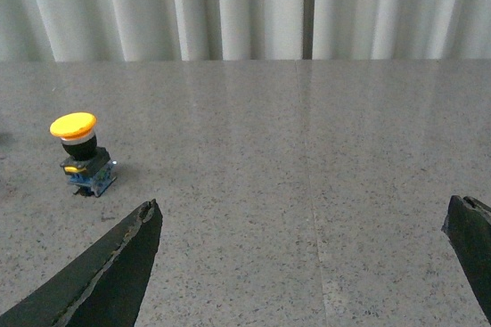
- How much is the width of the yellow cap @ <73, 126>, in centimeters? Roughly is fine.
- Around 4cm.
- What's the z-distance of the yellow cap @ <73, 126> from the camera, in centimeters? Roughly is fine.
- Around 32cm.
